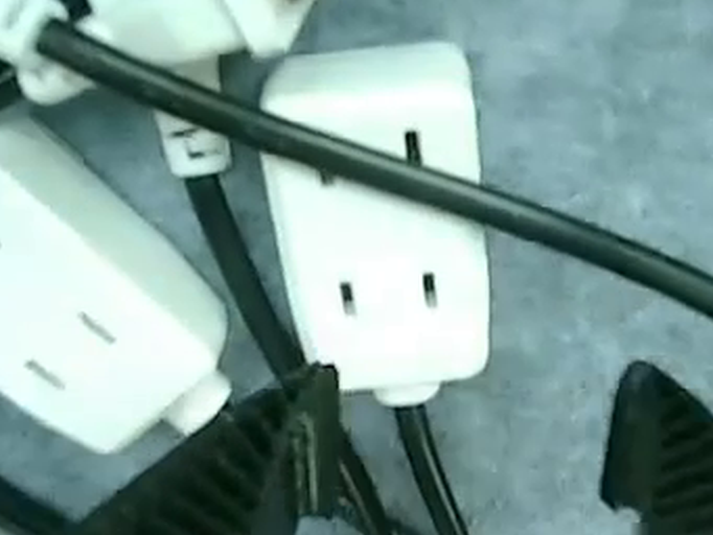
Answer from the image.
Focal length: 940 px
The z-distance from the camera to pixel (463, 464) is 17.5 cm.
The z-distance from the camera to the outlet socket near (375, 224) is 13.7 cm.
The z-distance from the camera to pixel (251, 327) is 16.1 cm.
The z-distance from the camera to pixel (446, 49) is 13.7 cm.
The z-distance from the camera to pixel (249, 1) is 12.0 cm.
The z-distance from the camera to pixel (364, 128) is 13.2 cm.
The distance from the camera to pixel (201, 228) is 15.6 cm.
